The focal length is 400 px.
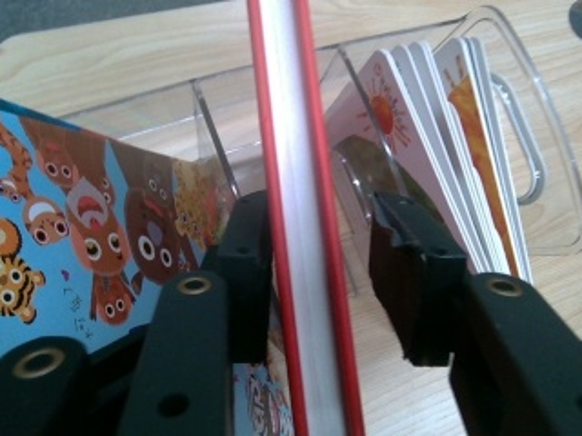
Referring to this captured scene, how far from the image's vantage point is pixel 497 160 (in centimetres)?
20.6

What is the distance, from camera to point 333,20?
352mm

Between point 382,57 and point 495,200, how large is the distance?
0.093 m

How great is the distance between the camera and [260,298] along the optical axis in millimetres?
78

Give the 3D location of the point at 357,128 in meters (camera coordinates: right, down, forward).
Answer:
(0.038, -0.052, 0.230)

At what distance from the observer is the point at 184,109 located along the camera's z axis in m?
0.216

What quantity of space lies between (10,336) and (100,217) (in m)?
0.061

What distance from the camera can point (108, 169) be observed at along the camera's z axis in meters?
0.167

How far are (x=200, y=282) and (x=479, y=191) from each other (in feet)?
0.554

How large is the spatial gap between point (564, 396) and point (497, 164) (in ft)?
0.593

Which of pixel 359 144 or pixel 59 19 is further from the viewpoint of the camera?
pixel 59 19

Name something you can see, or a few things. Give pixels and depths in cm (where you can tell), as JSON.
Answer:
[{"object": "thin books", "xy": [444, 137], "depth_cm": 19.3}, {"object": "clear plastic rack", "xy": [550, 171]}]

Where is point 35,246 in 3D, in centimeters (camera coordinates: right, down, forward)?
(-7.6, 0.8, 11.6)

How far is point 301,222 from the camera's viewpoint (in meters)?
0.085

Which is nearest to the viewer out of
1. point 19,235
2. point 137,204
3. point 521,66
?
point 19,235

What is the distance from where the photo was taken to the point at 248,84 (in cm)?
21.2

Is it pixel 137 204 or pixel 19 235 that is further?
pixel 137 204

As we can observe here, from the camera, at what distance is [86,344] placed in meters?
0.122
